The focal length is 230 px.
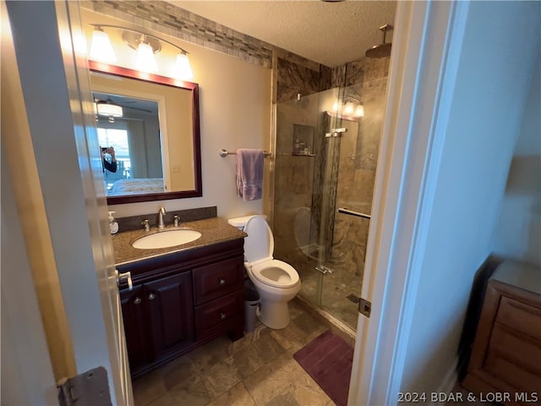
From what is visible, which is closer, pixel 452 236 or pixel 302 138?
pixel 452 236

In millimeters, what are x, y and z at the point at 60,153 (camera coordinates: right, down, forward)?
(-263, -62, 288)

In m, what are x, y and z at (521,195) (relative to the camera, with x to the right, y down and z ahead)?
(1.56, -0.04, 1.43)

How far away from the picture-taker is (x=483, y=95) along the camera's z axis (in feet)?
2.51

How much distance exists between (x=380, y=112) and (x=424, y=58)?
5.63ft

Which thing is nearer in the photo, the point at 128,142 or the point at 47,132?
the point at 47,132

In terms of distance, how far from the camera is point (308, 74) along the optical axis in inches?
92.5

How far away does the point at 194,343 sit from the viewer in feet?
5.01

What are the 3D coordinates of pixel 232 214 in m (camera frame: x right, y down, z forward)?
(-0.35, 0.10, 2.10)

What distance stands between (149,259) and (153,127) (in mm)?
949

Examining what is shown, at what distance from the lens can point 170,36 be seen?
158 cm

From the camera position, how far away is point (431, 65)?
54 centimetres

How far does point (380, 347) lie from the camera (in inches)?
29.2

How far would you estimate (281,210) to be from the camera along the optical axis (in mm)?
2457

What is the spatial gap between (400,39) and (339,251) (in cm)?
232

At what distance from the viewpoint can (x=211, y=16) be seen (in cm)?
162

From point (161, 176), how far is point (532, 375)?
7.89 ft

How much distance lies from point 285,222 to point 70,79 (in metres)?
2.27

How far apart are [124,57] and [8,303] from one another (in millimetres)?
1720

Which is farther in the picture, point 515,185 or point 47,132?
point 515,185

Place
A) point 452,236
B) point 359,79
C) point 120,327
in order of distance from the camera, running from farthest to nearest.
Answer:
1. point 359,79
2. point 452,236
3. point 120,327

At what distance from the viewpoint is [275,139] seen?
7.28ft

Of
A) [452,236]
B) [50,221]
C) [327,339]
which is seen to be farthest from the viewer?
[327,339]
